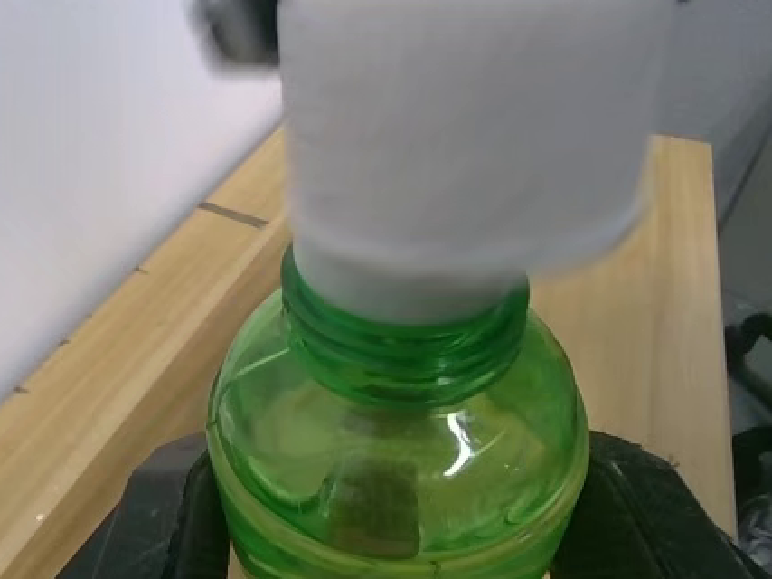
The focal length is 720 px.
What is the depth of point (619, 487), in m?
0.073
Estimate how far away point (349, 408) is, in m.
0.067
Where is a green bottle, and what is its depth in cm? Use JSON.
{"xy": [402, 464], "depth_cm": 6.8}
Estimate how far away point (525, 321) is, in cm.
6.7
